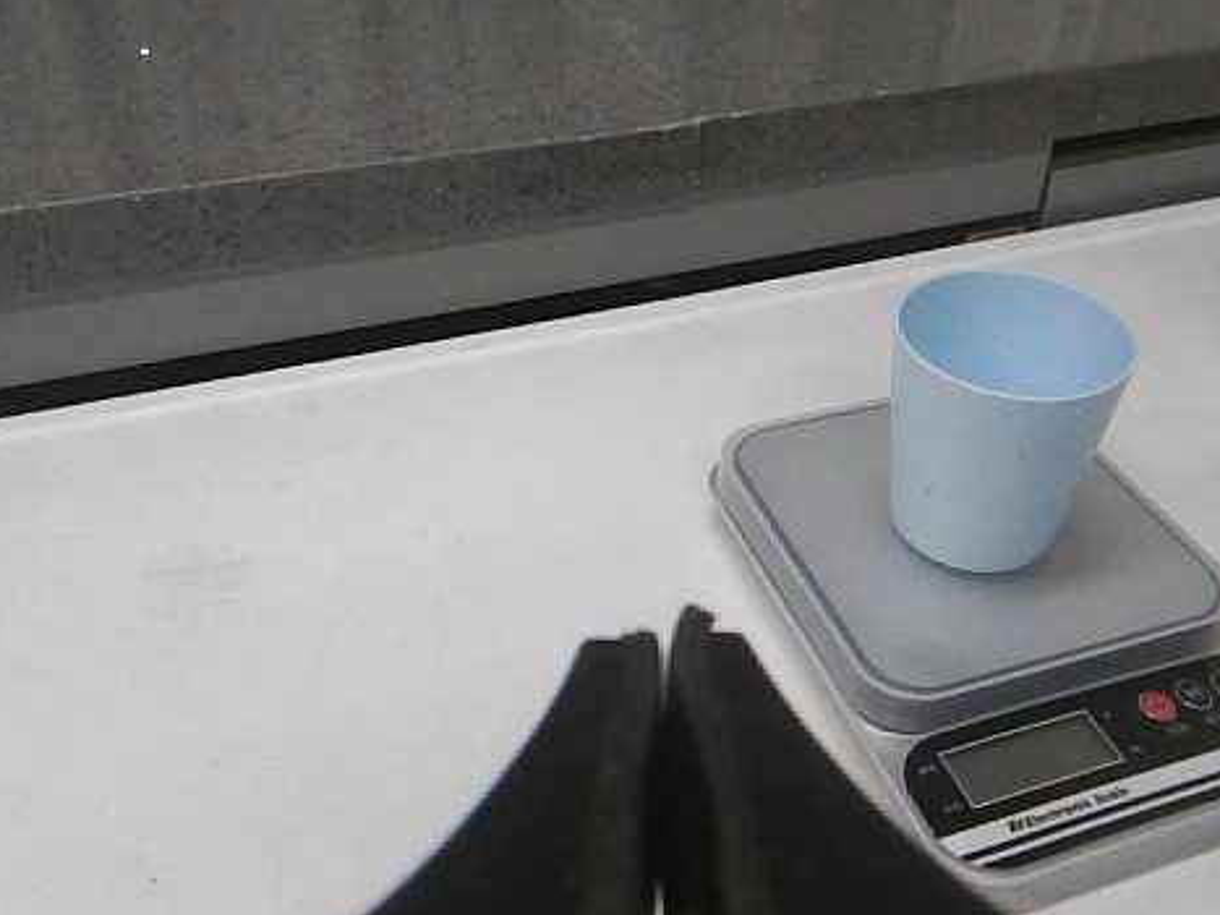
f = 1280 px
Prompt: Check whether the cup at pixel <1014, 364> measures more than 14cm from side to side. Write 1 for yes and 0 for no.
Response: 0

